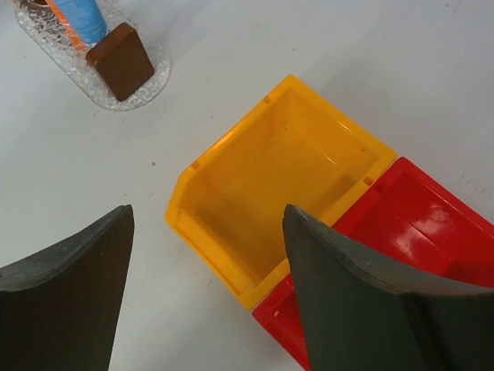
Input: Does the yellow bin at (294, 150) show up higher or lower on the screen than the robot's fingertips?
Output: In the image, the yellow bin at (294, 150) appears higher than the robot's fingertips.
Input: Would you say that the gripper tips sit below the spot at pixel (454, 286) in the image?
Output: No.
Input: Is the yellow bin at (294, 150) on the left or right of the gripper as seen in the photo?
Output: With respect to the fingers, the yellow bin is located on the right.
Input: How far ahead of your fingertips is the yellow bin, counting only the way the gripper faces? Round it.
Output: The approach depth from the fingertips to the yellow bin is about 18 centimetres.
